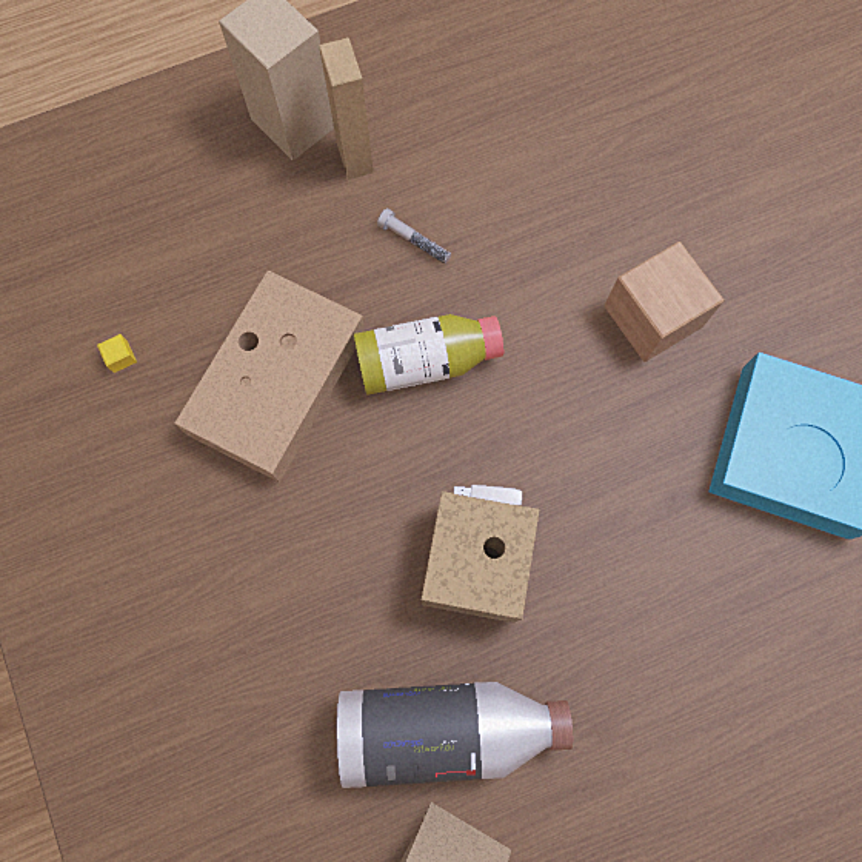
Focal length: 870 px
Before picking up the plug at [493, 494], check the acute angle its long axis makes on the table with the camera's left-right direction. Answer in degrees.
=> 5
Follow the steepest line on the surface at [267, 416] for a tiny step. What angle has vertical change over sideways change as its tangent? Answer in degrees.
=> 0
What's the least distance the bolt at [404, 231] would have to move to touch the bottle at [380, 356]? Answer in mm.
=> 51
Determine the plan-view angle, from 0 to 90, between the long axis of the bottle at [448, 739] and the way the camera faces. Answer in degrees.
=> 87
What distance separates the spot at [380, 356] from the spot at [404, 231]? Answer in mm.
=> 119
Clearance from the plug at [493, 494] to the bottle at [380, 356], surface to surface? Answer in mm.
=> 78
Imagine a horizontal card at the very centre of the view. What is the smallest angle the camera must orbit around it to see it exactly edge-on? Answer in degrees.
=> 75
